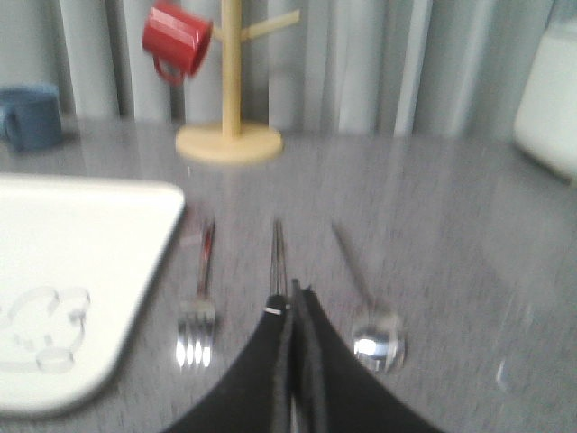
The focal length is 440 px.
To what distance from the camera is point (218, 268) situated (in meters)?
0.358

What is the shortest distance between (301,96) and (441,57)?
22.1cm

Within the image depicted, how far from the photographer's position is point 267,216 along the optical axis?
44.4cm

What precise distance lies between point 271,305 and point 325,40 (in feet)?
2.045

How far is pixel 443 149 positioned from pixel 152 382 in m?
0.545

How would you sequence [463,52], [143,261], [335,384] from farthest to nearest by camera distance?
[463,52], [143,261], [335,384]

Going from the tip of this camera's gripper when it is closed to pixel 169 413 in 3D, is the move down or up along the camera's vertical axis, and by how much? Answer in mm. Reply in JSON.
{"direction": "down", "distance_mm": 78}

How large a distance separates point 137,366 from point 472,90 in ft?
2.075

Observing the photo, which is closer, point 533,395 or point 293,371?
point 293,371

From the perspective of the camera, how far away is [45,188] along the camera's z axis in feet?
1.510

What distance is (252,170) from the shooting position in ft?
1.816

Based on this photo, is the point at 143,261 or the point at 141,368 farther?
the point at 143,261

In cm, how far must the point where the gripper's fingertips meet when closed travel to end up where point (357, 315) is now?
21.0

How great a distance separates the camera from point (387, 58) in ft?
2.234

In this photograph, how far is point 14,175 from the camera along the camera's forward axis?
1.630ft

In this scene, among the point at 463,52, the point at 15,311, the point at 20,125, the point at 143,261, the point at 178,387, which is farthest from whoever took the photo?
the point at 463,52

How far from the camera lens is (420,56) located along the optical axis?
2.185ft

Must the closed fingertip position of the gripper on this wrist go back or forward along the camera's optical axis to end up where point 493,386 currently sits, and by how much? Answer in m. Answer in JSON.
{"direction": "forward", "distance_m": 0.149}

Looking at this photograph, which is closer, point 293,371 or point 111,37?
point 293,371

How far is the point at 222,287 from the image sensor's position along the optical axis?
33.7 centimetres

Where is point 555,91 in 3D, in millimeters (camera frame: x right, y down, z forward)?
(331, -140, 549)

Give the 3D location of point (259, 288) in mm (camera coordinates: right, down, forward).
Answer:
(-20, 63, 338)

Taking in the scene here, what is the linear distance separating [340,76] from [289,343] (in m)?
0.639

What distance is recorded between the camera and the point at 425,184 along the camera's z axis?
0.538m

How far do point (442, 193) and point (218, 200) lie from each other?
258mm

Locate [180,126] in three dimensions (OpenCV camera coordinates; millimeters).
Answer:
(-164, -124, 695)

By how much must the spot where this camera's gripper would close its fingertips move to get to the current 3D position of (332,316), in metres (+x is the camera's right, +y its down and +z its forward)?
(0.030, 0.046, 0.198)
